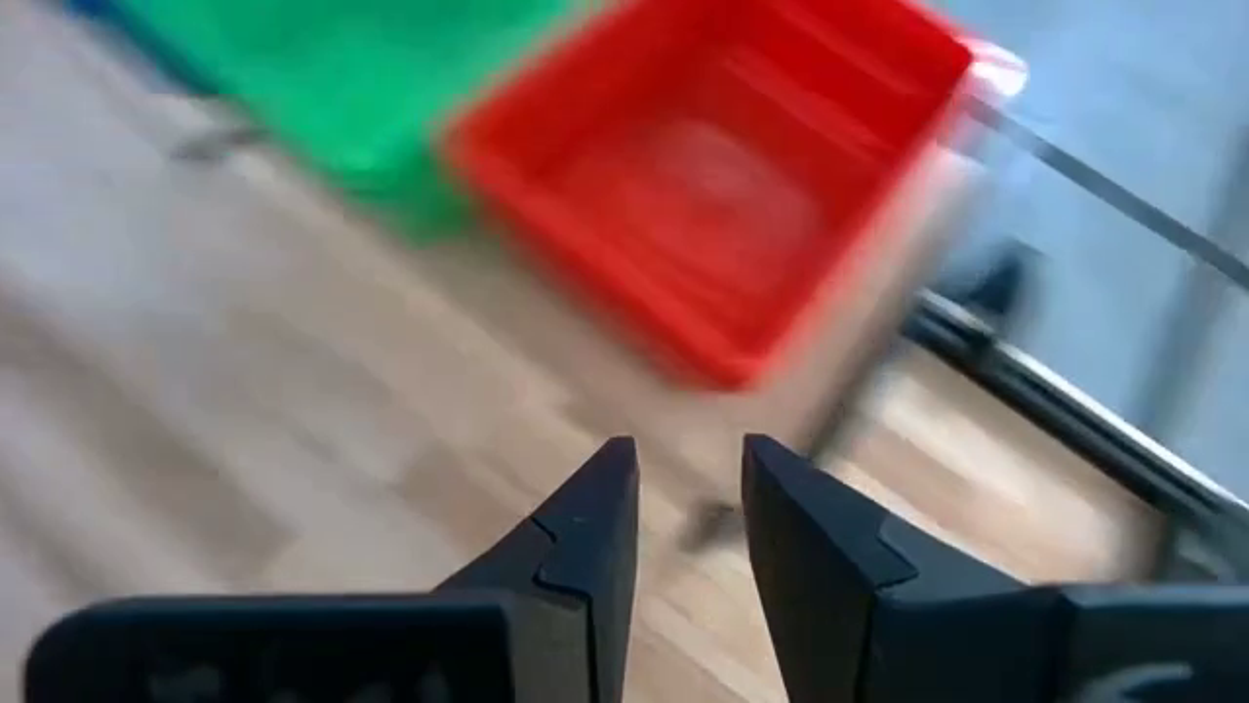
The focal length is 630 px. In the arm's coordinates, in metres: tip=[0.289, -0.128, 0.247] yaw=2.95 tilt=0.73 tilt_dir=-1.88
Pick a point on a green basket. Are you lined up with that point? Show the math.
Green basket: at (348, 71)
Going straight down, the gripper lands at: (605, 555)
Offset right in the image: about -0.122 m
Offset up in the image: about 0.184 m
Image right, in the arm's axes = (cos(yaw), sin(yaw)) = (cos(2.95), sin(2.95)) = (-0.982, 0.190)
Image up, in the arm's axes = (-sin(yaw), cos(yaw)) = (-0.190, -0.982)
Move = offset right * image right + offset up * image up = -0.122 * (-0.982, 0.190) + 0.184 * (-0.190, -0.982) = (0.085, -0.204) m
New position = tip + move = (0.289, -0.128) + (0.085, -0.204) = (0.374, -0.332) m
Distance to move = sqrt(0.085^2 + (-0.204)^2) = 0.221 m
Lined up (within 0.02 m)? 0.221 >= 0.02, so no
